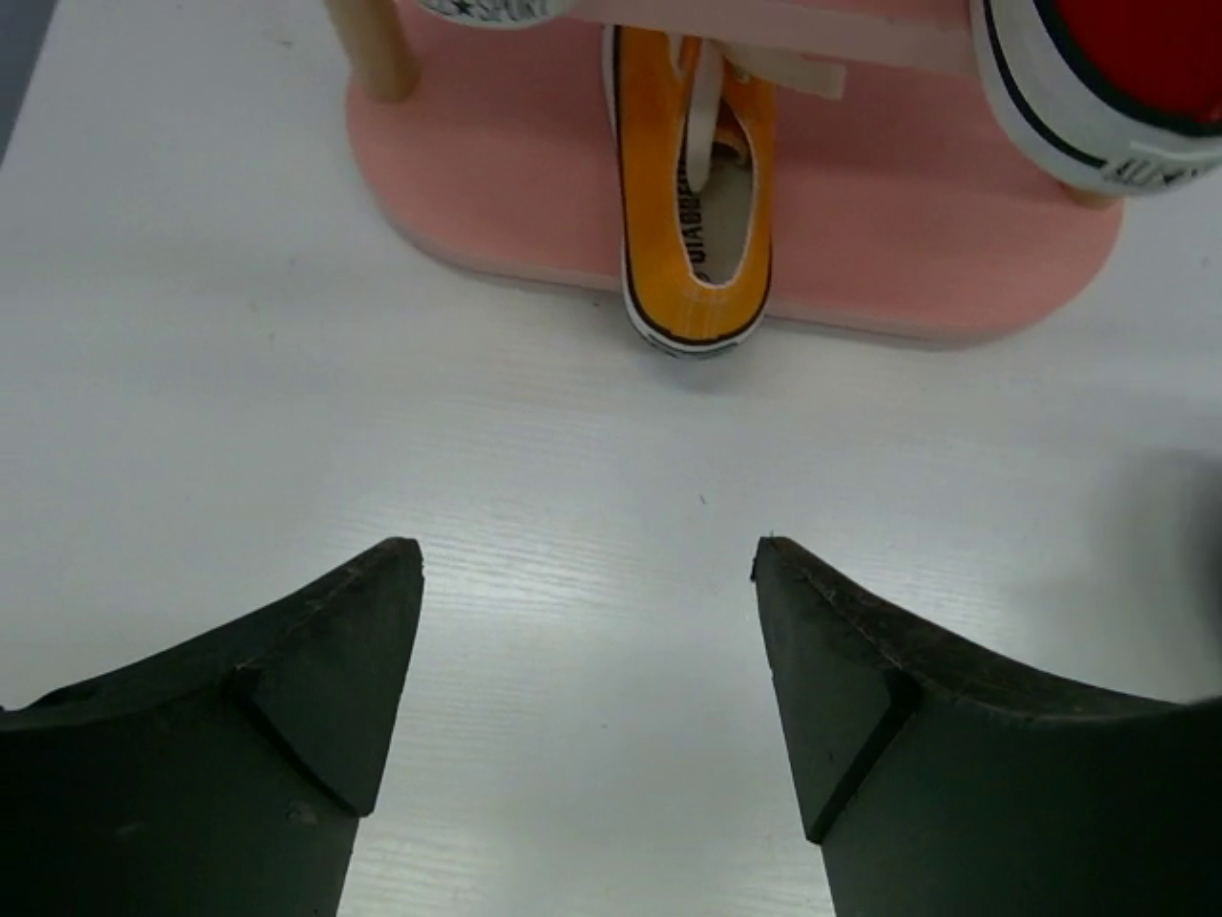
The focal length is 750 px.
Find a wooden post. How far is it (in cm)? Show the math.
Pixel: (371, 27)
Opposite edges: (348, 56), (403, 34)
Size in the image = sqrt((403 - 348)^2 + (56 - 34)^2) = 59 px
Real size ≈ 2.8 cm
Depth = focal length * real size / size in the image = 750 * 2.8 / 59 = 35.6 cm
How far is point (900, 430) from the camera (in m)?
0.372
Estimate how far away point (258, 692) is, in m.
0.084
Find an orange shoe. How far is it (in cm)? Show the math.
Pixel: (694, 119)
Opposite edges: (623, 194), (772, 181)
Size in the image = sqrt((772 - 623)^2 + (194 - 181)^2) = 150 px
Real size ≈ 6.5 cm
Depth = focal length * real size / size in the image = 750 * 6.5 / 150 = 32.5 cm
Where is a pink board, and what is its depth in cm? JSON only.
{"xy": [919, 230], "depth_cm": 36.7}
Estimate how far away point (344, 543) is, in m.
0.350
